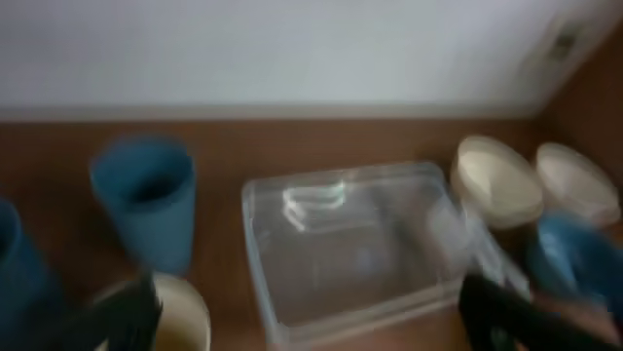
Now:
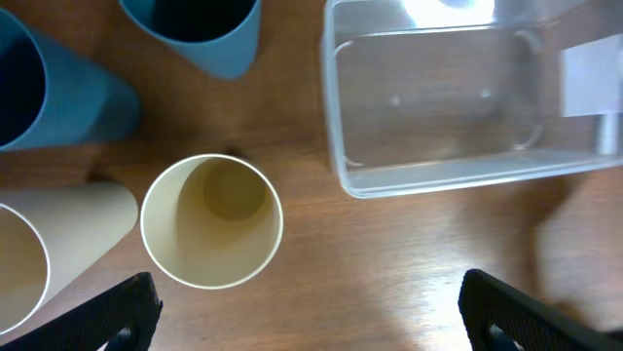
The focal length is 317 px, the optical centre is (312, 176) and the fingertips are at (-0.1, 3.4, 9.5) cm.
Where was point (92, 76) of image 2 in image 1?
[39, 269]
